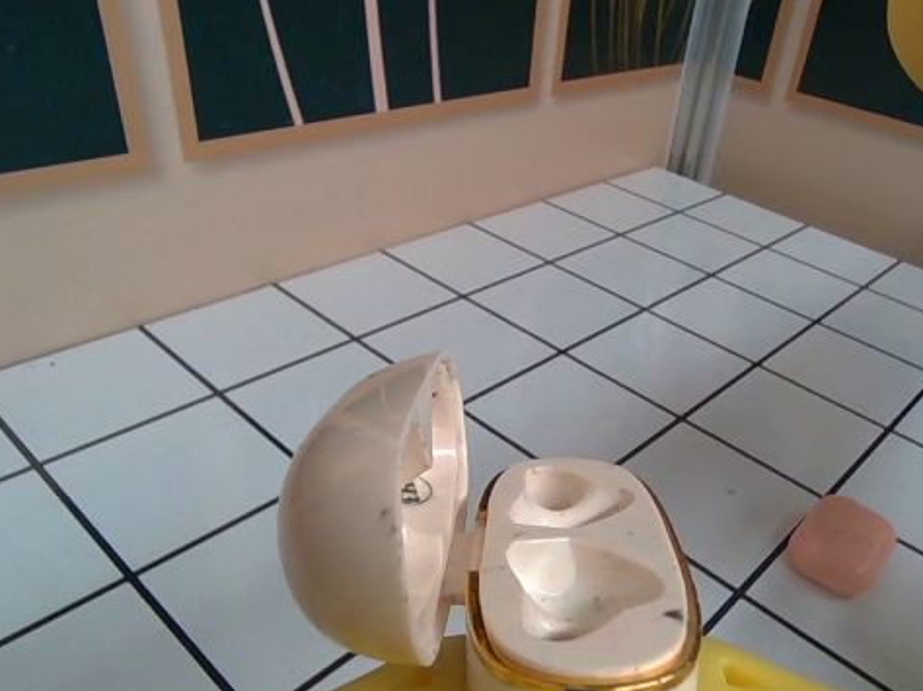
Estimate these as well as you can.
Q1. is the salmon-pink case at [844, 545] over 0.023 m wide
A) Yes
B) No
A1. A)

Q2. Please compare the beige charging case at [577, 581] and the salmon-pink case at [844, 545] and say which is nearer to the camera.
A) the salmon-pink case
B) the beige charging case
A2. B)

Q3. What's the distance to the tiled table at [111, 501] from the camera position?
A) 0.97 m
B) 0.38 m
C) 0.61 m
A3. B)

